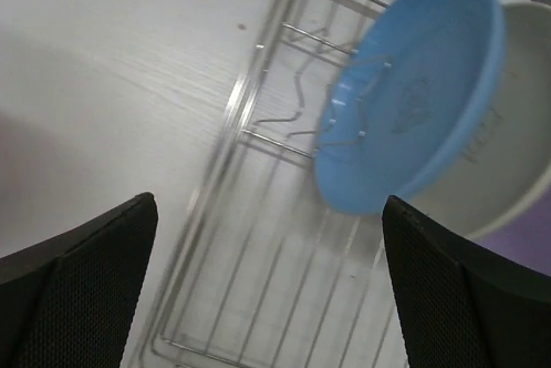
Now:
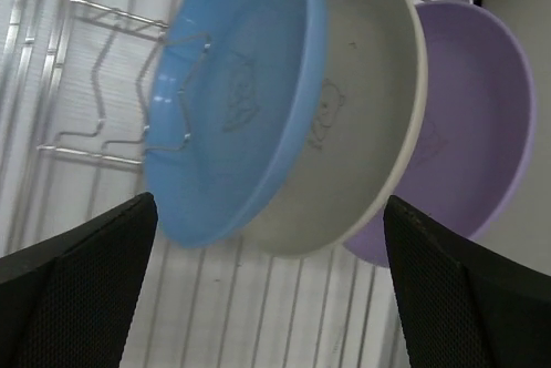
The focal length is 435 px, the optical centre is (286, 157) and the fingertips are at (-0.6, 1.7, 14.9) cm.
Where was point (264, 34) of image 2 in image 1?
[443, 56]
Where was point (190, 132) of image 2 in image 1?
[365, 130]
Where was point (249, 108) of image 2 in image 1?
[420, 114]
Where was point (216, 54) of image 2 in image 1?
[393, 72]
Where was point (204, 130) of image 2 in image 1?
[374, 130]
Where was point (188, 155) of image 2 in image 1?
[354, 153]
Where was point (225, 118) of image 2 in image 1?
[394, 122]
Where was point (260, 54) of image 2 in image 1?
[435, 73]
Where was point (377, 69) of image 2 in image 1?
[539, 95]
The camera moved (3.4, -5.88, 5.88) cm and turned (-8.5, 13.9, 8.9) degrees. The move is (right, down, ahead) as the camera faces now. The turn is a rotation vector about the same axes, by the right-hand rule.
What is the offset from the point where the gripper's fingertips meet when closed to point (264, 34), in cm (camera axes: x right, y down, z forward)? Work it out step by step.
In image 1: (443, 56)
Lens distortion: small
With the camera's turn undone = (443, 56) rotated by (8.5, -13.9, -8.9) degrees = (314, -23)
Parallax in y = -23 - 34 = -57 px
Pixels from centre = -23 - 157 = -180 px
Depth = (focal length · move down - pixels from centre · move ahead) / parallax = (435 · (-5.88) - (-180) · 5.88) / (-57) = (-2557.8 - (-1058.4)) / (-57) = -1499.4 / (-57) = 26.3 cm
Right of the camera = (x - centre x) · depth / focal length = (264 - 286) · 26.3 / 435 = -1.3 cm
Down from the camera = (y - centre y) · depth / focal length = (34 - 157) · 26.3 / 435 = -7.4 cm
Offset = (right, down, depth) - fingertips = (-1.3, -7.4, 26.3) - (-0.6, 1.7, 14.9) = (-0.7, -9.1, 11.4) cm
If I closed now, would that point be between the fingertips? no
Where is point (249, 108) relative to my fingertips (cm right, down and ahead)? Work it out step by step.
In image 1: (420, 114)
Lens distortion: small
With the camera's turn undone = (420, 114) rotated by (8.5, -13.9, -8.9) degrees = (300, 38)
Parallax in y = 38 - 108 = -70 px
Pixels from centre = 38 - 157 = -119 px
Depth = (focal length · move down - pixels from centre · move ahead) / parallax = (435 · (-5.88) - (-119) · 5.88) / (-70) = (-2557.8 - (-699.72)) / (-70) = -1858.08 / (-70) = 26.5 cm
Right of the camera = (x - centre x) · depth / focal length = (249 - 286) · 26.5 / 435 = -2.3 cm
Down from the camera = (y - centre y) · depth / focal length = (108 - 157) · 26.5 / 435 = -3.0 cm
Offset = (right, down, depth) - fingertips = (-2.3, -3.0, 26.5) - (-0.6, 1.7, 14.9) = (-1.7, -4.7, 11.6) cm
If I closed now, would that point be between the fingertips? no
